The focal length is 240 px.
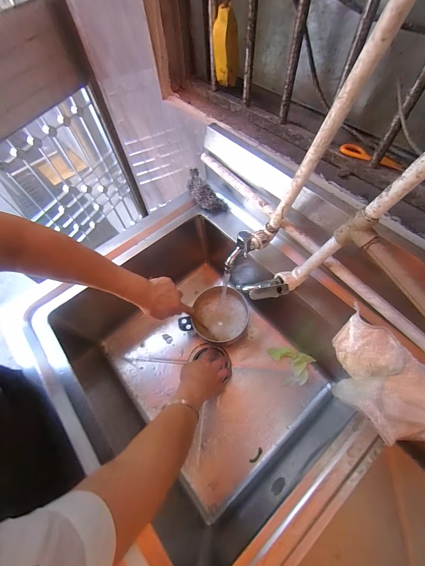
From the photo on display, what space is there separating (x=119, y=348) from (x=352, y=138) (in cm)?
73.4

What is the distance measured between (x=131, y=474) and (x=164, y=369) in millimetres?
381

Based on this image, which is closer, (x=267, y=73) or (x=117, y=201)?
(x=267, y=73)

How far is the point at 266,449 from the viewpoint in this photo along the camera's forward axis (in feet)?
1.76

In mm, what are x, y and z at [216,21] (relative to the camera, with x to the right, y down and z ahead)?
(7, -514, 470)

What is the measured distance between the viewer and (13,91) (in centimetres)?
72.3

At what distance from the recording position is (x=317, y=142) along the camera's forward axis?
30.6 centimetres

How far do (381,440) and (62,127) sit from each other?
4.060ft

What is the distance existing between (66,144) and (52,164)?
9.6 cm

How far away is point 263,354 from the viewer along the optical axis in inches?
25.47

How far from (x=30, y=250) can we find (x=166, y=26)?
64.8 centimetres

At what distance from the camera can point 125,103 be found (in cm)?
93.2

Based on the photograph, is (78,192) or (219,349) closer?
(219,349)

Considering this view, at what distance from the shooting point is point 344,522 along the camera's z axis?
1.572 ft

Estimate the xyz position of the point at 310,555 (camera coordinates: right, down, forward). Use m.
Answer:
(0.183, 0.508, 0.446)

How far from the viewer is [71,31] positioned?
751 millimetres

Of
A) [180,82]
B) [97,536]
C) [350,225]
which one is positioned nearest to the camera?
[97,536]

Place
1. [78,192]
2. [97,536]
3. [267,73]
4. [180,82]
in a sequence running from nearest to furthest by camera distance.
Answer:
[97,536] → [267,73] → [180,82] → [78,192]

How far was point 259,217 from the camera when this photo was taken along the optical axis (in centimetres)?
56.6

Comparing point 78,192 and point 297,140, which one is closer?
point 297,140

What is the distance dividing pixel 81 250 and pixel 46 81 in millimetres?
784

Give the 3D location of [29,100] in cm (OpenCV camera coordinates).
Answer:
(-58.0, -57.7, 75.8)

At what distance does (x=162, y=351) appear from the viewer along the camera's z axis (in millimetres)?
663
